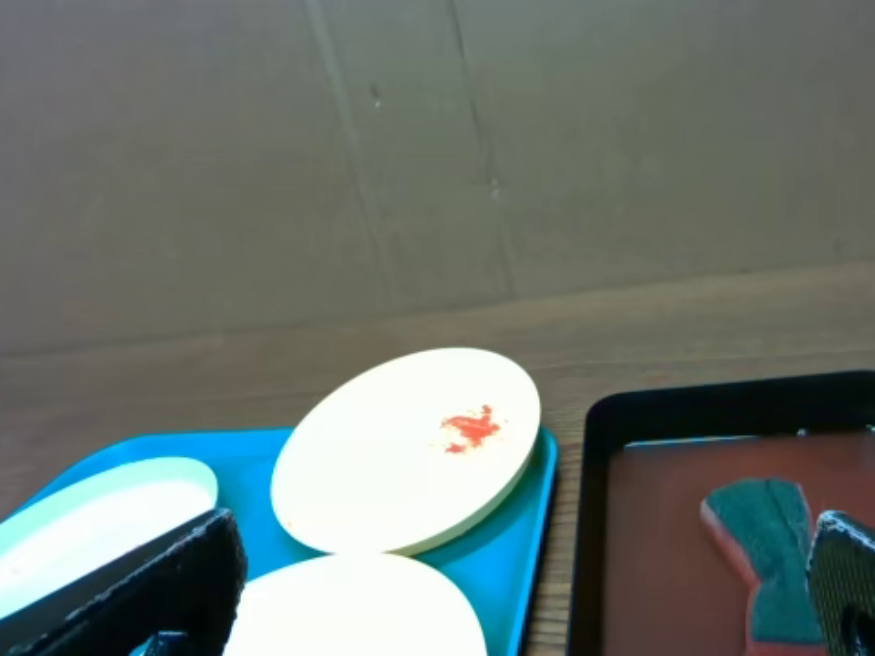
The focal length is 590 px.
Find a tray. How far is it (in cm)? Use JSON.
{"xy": [489, 556], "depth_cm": 32.9}
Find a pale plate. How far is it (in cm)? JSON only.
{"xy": [389, 483], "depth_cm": 39.0}
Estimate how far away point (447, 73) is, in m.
0.569
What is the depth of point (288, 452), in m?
0.413
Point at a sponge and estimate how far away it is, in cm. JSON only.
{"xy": [753, 511], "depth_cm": 28.5}
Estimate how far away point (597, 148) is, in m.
0.573
